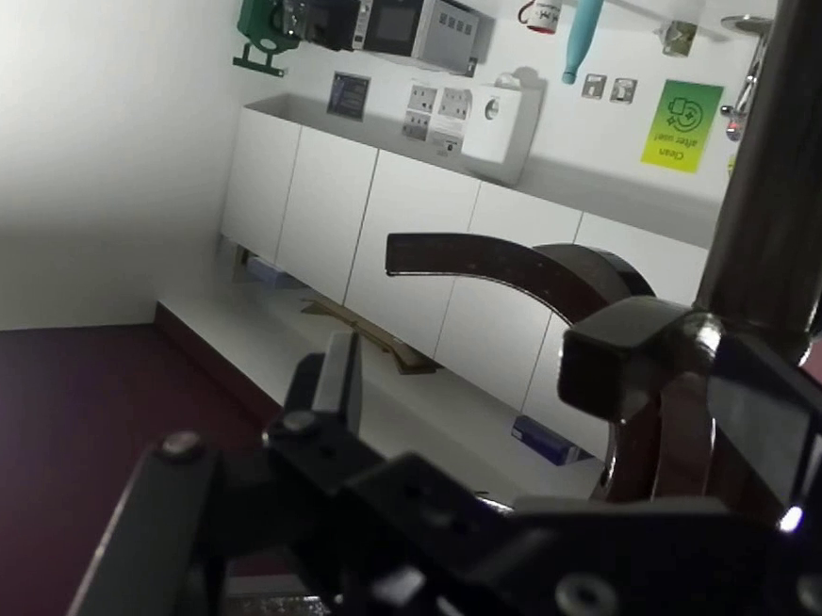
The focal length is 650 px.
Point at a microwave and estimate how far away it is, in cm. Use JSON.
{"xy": [417, 28], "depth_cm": 250.9}
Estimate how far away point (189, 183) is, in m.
3.48
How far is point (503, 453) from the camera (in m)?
2.31
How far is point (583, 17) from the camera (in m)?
1.92
